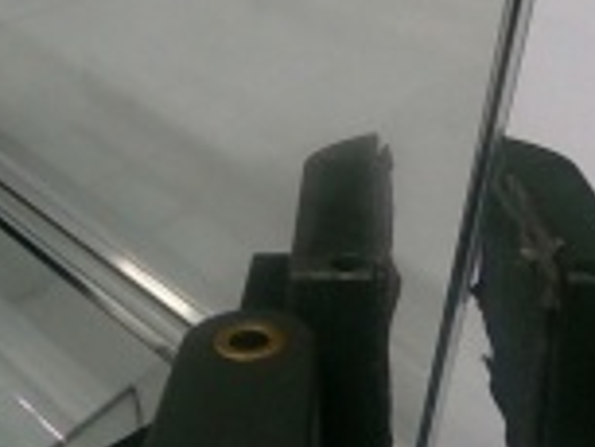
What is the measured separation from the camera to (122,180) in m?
0.160

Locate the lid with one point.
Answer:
(169, 1)

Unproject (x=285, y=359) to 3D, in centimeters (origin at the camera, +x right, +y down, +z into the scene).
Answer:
(-0.1, 1.1, 6.8)

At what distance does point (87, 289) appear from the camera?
16.3 centimetres

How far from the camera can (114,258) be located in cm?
16.9

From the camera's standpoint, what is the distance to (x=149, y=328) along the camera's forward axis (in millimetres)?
151

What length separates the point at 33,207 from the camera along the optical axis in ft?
0.593

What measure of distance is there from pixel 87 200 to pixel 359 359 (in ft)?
0.360

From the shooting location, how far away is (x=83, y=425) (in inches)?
6.51

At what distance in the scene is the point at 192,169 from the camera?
0.133 meters

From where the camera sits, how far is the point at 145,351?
0.494 ft

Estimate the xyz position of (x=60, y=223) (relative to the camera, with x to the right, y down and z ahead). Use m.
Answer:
(-0.048, 0.000, 0.177)

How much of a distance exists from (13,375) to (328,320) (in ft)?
0.484
